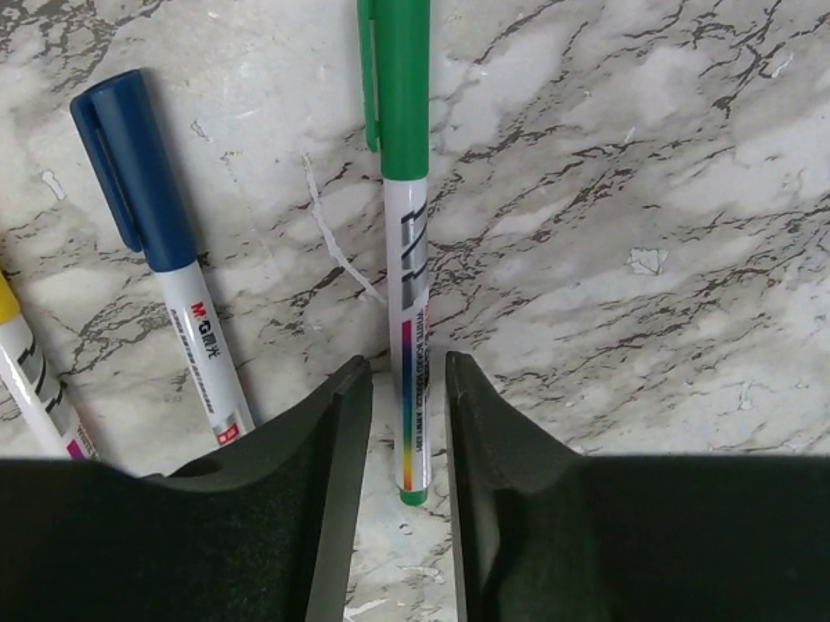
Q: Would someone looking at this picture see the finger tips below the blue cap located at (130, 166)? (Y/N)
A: Y
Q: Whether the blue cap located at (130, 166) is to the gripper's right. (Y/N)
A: N
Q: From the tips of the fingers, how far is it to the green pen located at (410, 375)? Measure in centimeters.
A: 0.5 cm
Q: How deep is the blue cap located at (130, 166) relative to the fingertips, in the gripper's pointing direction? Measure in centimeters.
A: 1.1 cm
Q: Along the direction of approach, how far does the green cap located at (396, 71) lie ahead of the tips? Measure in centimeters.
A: 2.4 cm
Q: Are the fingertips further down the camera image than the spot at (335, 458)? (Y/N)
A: N
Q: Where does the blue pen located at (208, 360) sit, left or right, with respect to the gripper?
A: left
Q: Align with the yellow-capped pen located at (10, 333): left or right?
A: left
